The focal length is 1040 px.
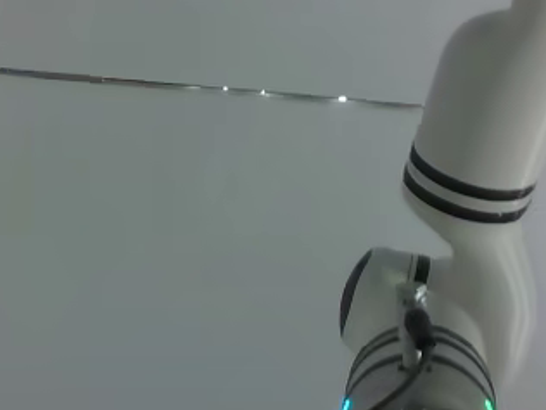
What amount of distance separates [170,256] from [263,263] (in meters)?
0.076

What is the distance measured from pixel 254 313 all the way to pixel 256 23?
0.759ft

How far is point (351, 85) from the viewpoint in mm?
807

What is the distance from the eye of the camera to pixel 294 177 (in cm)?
81.5

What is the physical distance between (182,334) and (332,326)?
12.5cm

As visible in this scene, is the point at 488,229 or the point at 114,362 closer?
the point at 488,229

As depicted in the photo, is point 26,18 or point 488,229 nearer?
point 488,229

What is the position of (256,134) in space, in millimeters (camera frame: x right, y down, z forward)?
(-12, -54, 797)

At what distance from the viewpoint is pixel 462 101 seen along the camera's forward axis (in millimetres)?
429

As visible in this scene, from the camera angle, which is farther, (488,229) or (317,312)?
(317,312)

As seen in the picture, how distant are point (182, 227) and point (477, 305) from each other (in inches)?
14.59

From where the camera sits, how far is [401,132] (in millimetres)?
828

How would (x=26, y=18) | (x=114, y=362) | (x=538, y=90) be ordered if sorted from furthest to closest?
(x=114, y=362), (x=26, y=18), (x=538, y=90)

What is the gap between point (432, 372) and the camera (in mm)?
424

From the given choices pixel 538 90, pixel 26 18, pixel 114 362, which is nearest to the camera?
pixel 538 90

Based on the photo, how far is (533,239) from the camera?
2.884 feet

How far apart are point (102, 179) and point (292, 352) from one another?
0.711 feet

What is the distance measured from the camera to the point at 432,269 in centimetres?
48.2

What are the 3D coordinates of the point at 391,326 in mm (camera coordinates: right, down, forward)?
(52, 54, 467)

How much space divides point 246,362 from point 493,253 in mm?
421

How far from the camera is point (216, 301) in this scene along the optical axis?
82.8 centimetres

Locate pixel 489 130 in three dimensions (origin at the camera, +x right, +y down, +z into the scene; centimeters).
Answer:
(8.7, -3.0, 42.7)

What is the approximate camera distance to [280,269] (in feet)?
2.734
